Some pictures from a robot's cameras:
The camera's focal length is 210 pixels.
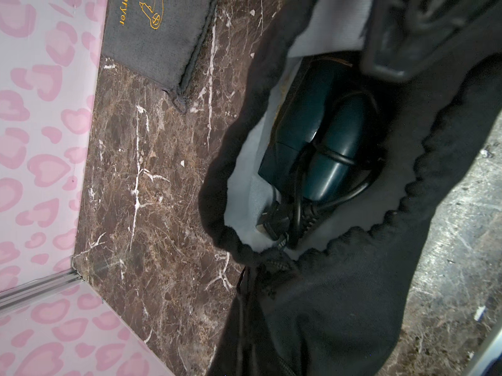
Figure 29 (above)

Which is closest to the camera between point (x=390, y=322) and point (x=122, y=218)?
point (x=390, y=322)
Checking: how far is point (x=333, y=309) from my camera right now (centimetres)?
19.6
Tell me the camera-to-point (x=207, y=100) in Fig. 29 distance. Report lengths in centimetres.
32.9
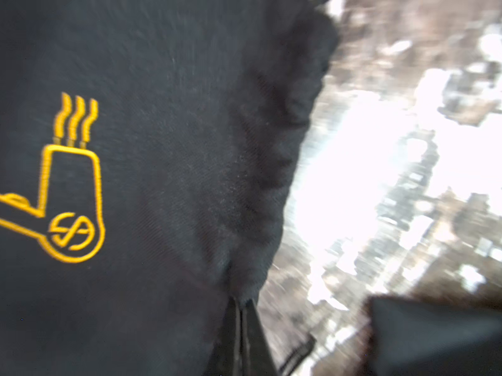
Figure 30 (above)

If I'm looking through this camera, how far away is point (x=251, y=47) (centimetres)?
9.7
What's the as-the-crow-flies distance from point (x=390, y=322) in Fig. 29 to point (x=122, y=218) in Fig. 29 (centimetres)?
47.3
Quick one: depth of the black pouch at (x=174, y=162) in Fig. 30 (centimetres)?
10.6
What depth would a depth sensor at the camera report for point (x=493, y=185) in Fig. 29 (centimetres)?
20.1
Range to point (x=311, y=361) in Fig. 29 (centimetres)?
18.9
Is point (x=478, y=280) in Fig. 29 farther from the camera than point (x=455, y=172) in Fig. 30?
Yes
